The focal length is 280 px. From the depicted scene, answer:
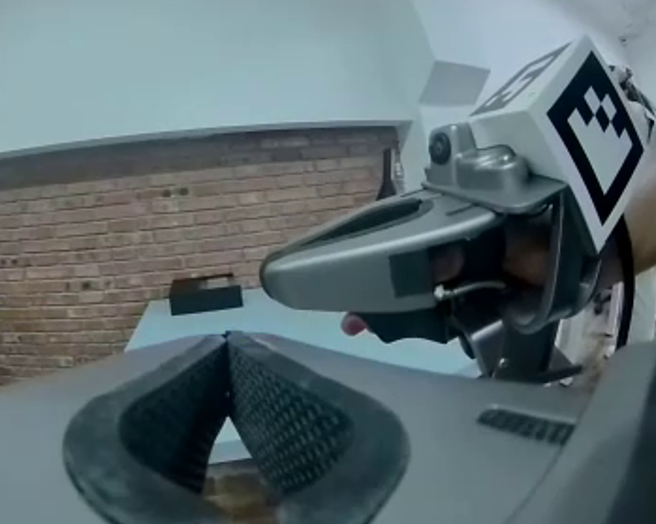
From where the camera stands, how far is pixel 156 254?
1003mm

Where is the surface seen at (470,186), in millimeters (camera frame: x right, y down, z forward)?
(73, -34, 143)

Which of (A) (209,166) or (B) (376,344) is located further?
(A) (209,166)

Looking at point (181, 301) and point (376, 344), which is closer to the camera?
point (376, 344)

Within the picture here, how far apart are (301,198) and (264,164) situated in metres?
0.22

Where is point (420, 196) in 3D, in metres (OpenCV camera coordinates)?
(0.055, -0.037, 0.172)

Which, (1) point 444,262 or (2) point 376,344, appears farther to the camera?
(2) point 376,344

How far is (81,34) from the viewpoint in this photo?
58.6 centimetres

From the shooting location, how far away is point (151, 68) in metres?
0.75

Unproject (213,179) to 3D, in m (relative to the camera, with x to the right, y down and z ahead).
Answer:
(-0.454, -0.331, 1.055)

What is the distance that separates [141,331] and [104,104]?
33.08 inches

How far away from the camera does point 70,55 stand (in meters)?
0.59

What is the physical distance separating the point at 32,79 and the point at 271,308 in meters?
1.30

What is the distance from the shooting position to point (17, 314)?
0.77 metres

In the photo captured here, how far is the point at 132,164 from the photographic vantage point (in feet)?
2.94

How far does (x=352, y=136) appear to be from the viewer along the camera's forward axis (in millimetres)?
1304

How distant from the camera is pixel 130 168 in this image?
0.90 metres

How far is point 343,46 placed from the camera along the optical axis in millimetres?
1087

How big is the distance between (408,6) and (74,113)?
152.9 centimetres

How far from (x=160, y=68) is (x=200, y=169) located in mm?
446

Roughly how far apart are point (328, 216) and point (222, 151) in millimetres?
551
